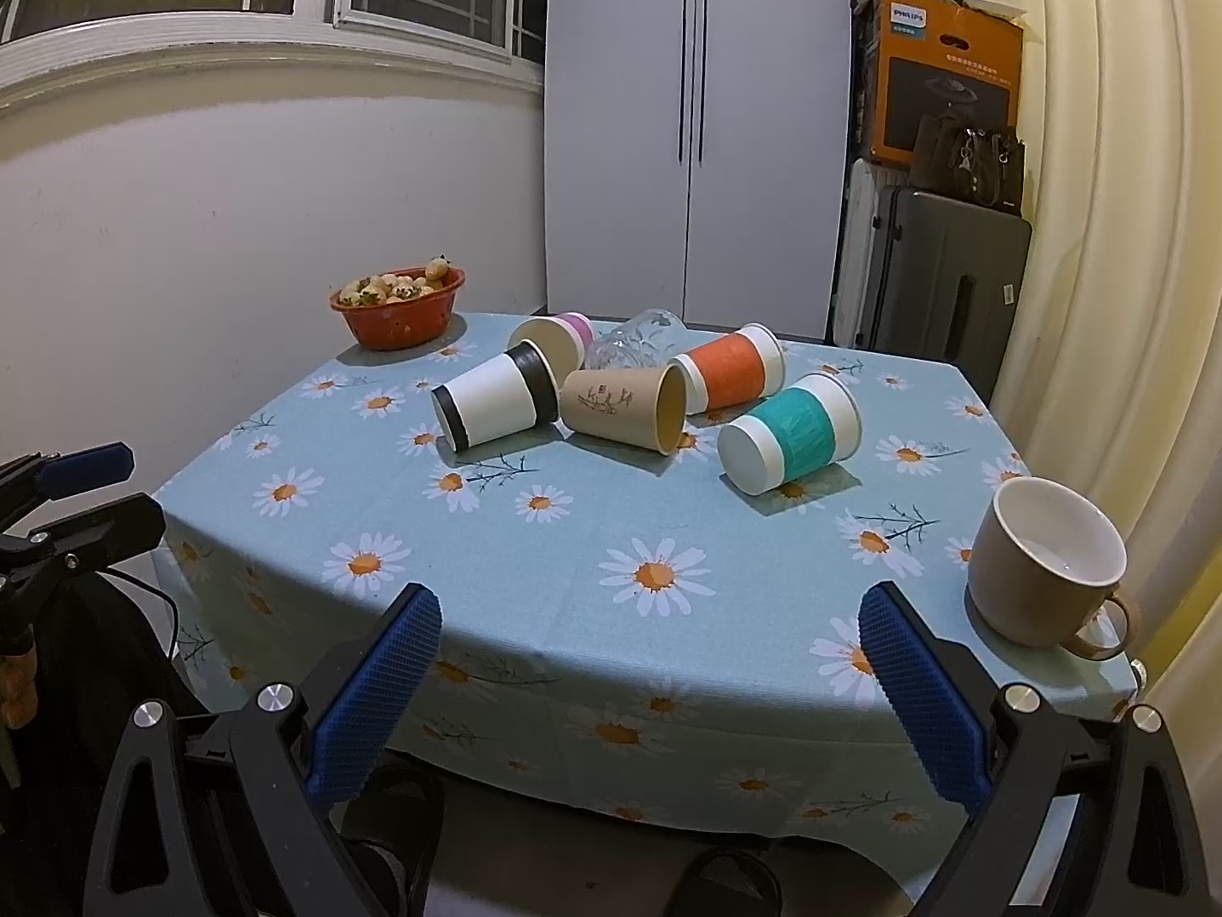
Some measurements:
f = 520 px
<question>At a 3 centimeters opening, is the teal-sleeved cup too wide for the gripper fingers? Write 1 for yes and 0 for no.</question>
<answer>1</answer>
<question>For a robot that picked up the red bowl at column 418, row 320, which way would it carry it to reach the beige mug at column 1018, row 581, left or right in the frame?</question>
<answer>right</answer>
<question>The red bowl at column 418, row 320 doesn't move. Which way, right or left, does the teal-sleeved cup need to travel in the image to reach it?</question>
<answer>left</answer>
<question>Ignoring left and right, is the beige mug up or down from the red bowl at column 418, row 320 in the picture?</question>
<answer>down</answer>
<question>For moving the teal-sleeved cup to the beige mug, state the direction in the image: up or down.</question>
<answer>down</answer>
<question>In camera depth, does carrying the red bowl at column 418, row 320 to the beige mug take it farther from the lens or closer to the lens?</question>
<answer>closer</answer>
